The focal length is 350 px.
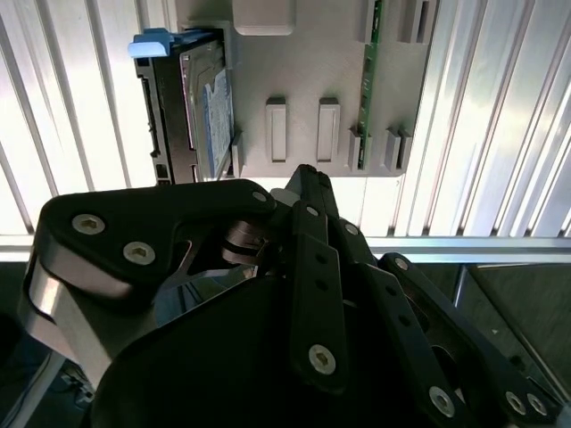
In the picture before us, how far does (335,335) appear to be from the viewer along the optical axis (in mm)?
72

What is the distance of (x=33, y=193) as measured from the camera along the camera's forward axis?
0.361 m

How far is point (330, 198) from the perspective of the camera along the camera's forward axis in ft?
0.460

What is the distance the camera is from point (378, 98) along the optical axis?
31.2cm

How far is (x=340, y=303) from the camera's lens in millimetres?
82

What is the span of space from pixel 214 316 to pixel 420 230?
14.11 inches

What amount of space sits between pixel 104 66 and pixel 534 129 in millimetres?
399

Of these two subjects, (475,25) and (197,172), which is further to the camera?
(475,25)

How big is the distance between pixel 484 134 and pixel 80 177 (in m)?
0.399

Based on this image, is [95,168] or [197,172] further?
[95,168]

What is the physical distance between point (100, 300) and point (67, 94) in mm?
312

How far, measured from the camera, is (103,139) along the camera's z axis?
1.097ft

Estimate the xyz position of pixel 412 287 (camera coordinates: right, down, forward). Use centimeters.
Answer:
(4.0, 2.4, 11.0)

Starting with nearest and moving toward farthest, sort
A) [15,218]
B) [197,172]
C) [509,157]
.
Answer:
[197,172] < [509,157] < [15,218]

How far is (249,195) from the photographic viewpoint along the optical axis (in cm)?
11.2

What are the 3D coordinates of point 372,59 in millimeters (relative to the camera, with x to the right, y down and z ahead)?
(70, -122, 281)

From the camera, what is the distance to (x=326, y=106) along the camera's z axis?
308 mm

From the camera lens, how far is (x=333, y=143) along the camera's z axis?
0.325m

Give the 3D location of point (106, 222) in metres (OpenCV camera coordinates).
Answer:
(-0.040, 0.002, 0.079)

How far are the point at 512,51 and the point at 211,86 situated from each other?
262mm

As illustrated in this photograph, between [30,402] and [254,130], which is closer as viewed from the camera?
[254,130]

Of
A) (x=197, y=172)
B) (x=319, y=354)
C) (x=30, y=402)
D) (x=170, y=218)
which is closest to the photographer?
(x=319, y=354)

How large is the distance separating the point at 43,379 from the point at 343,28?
1.697 m
